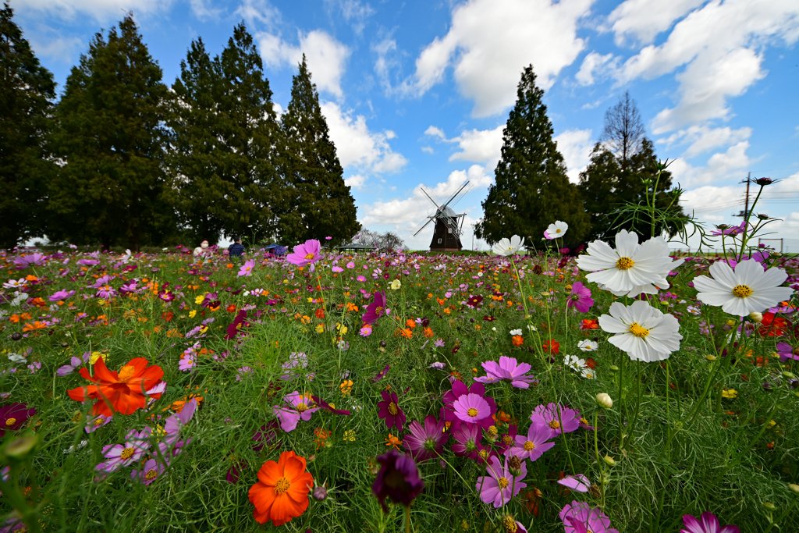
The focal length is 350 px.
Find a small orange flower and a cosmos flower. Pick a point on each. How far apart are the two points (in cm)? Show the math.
Small orange flower: at (281, 490), depth ≈ 26.5 cm
Cosmos flower: at (641, 331), depth ≈ 27.5 cm
Offset in the image plane ≈ 30.2 cm
Depth offset = 27.5 − 26.5 = 1.0 cm
Straight-line distance = √(offset in the image plane² + depth offset²) = √(30.2² + 1.0²) = 30.2 cm
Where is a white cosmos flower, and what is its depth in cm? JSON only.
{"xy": [742, 287], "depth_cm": 28.5}
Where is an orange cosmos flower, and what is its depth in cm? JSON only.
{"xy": [119, 387], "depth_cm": 24.3}
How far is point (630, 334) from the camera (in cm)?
28.0
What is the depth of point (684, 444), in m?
0.317
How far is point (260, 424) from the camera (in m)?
0.302
